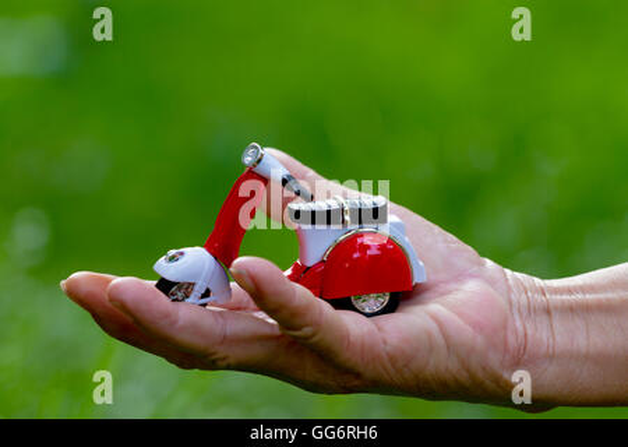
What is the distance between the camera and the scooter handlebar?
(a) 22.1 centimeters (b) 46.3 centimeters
b
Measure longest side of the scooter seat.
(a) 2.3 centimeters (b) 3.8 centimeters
b
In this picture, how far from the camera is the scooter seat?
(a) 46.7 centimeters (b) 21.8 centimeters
a
